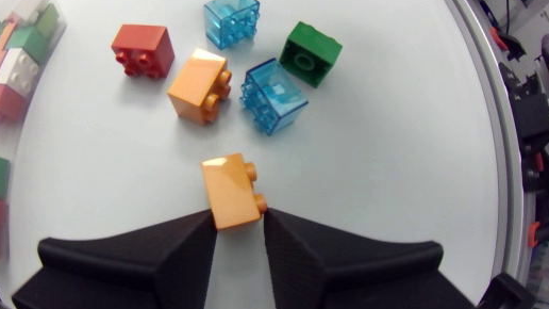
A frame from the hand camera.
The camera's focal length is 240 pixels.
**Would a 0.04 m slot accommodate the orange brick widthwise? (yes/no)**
yes

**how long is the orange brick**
about 0.029 m

